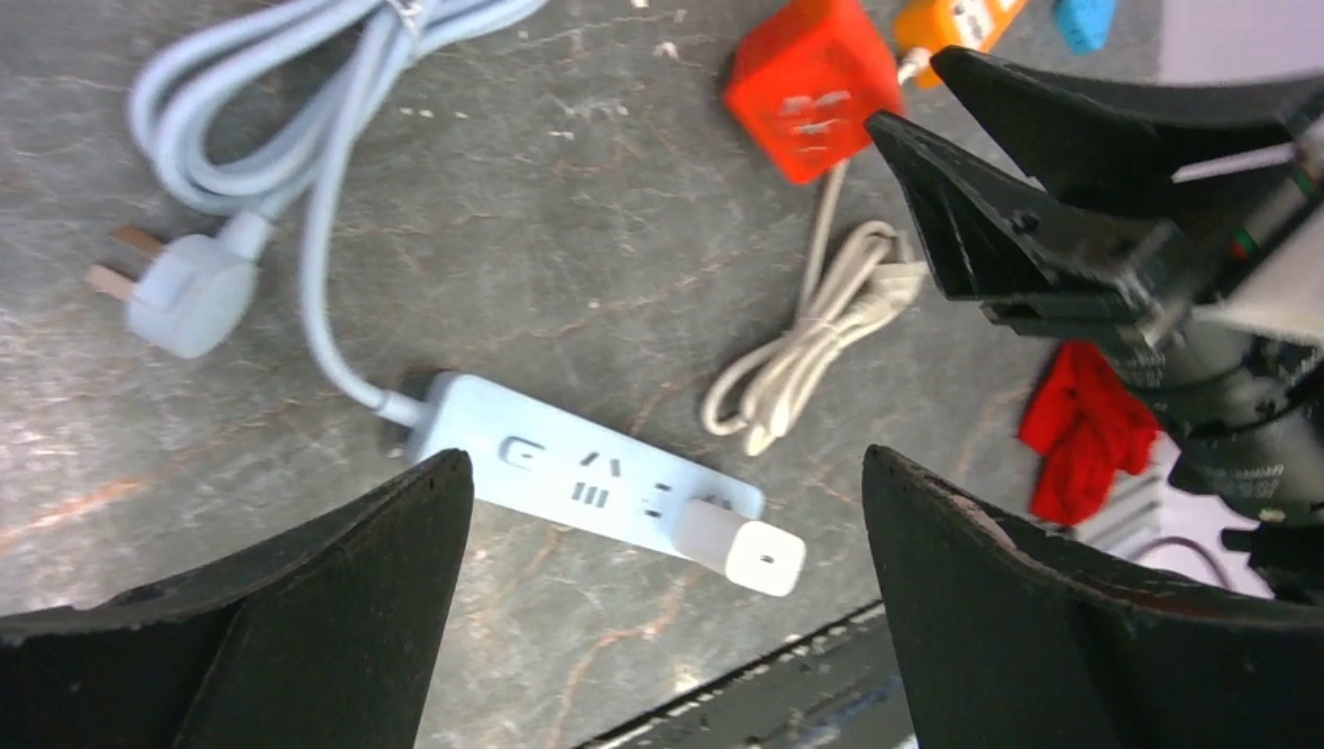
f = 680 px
1. Seen from the reverse side of a transparent slide of this photo, which side of the white power strip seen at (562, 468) is the red plastic cube socket on: left or right?
left
2. Wiping the photo from its left edge toward its right edge, which gets reached sooner, the red plastic cube socket or the white power strip?
the white power strip
